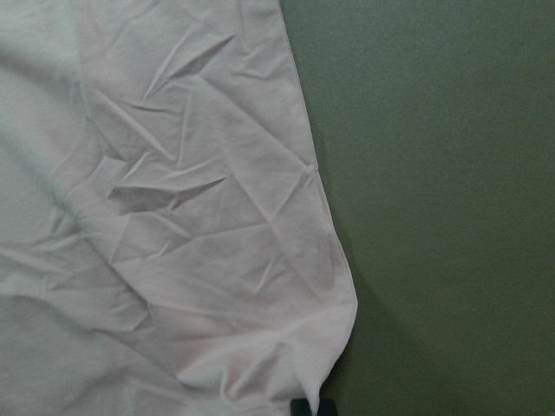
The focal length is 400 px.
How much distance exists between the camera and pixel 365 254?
196 mm

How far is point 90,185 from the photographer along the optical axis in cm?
21.6

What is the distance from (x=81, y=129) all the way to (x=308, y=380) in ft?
0.571

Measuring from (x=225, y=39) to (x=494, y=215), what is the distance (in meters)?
0.160

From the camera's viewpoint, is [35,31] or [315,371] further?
[35,31]

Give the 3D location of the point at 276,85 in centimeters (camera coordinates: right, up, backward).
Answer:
(-0.1, 6.2, -20.5)

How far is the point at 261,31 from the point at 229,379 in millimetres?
175

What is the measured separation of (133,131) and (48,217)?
67 mm

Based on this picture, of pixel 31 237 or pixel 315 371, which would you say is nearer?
pixel 315 371

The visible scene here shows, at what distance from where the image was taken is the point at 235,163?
0.678ft

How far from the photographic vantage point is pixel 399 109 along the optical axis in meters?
0.196

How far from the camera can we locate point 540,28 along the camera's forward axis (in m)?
0.187

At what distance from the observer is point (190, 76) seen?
0.211m

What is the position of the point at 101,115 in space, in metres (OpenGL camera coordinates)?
(-0.096, 0.049, -0.216)

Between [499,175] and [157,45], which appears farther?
[157,45]

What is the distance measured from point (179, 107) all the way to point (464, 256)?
0.161 meters

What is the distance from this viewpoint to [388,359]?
19.2 cm

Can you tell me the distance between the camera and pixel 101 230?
8.44 inches

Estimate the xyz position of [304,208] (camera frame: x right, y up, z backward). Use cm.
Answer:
(1.3, -0.1, -20.0)

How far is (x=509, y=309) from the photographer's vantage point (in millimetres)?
185

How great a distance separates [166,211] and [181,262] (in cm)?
2.8
